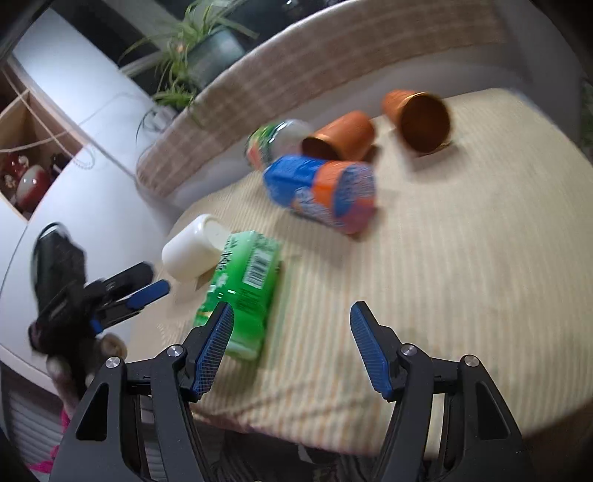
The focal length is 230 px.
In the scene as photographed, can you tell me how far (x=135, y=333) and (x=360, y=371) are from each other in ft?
1.62

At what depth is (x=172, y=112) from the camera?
23.64 inches

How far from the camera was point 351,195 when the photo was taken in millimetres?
188

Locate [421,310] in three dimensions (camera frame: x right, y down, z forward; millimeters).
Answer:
(94, 47, 142)

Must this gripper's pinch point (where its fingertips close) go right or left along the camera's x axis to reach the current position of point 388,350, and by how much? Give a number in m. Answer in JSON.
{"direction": "right", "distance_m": 0.036}

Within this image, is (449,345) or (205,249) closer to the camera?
(449,345)

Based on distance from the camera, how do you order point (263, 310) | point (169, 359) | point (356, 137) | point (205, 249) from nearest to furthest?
point (169, 359) → point (263, 310) → point (356, 137) → point (205, 249)

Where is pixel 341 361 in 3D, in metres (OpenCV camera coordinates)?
(0.038, 0.088, 0.157)

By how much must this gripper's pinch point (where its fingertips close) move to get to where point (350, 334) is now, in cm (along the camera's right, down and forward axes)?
(4.4, 3.3, 3.7)

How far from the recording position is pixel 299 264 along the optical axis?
237 millimetres

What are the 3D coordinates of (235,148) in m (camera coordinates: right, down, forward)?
(-0.123, -0.213, 0.453)

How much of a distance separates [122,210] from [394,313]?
2.253ft

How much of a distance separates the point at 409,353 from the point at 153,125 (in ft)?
2.87

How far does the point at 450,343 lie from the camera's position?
11.7 centimetres

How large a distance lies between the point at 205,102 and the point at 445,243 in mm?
453

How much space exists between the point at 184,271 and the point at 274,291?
15.4cm

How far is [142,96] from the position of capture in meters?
0.57

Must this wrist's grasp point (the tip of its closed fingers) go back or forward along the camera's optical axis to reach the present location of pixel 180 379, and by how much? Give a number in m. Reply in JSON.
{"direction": "back", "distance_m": 0.066}

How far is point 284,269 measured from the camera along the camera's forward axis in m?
0.25

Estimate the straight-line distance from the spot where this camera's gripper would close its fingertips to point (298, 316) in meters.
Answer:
0.08

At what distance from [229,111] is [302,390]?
0.46 m

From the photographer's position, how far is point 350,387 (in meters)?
0.14

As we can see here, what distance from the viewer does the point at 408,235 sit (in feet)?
0.59

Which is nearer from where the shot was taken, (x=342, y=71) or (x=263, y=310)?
(x=263, y=310)

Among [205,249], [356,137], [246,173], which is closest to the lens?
[356,137]

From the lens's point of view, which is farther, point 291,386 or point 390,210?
point 390,210

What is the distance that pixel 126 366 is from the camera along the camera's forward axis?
0.06 metres
